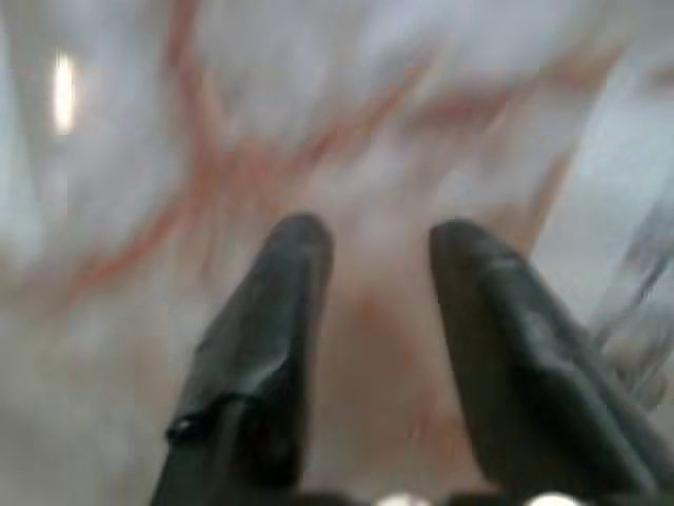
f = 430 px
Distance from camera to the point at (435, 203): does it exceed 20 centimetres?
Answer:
No.
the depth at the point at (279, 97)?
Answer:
Roughly 13.5 centimetres.
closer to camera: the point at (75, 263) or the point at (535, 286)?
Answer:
The point at (535, 286).
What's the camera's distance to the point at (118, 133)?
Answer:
Roughly 14.2 centimetres.
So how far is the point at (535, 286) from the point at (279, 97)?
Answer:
Roughly 10.0 centimetres.
